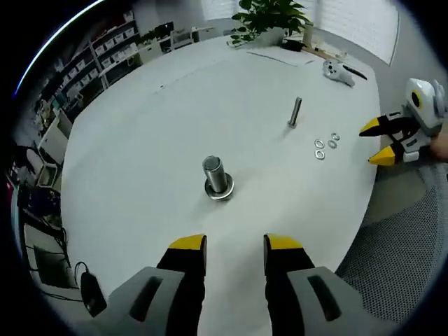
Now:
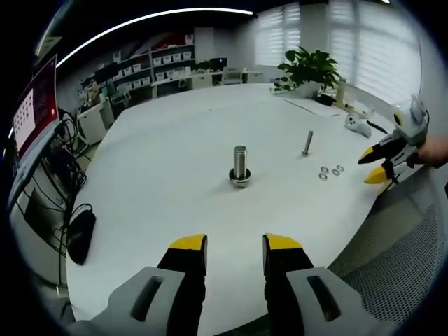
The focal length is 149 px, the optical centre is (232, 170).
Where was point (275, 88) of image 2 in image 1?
[233, 41]
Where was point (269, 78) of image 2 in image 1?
[223, 30]
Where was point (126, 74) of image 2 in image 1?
[72, 76]
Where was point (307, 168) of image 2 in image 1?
[298, 145]
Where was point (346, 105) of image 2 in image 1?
[316, 49]
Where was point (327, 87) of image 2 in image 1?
[293, 31]
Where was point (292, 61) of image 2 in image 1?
[248, 9]
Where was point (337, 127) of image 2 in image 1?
[316, 76]
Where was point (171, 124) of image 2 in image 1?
[121, 124]
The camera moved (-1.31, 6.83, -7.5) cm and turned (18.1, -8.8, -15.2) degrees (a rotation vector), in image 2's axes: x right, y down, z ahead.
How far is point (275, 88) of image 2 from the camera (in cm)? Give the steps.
Same point in image 1: (233, 41)
Lens distortion: too large to triangulate
Depth by eye ≈ 74.0 cm
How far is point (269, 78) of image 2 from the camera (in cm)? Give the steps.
Same point in image 1: (223, 30)
Lens distortion: too large to triangulate
Depth by eye ≈ 320.4 cm
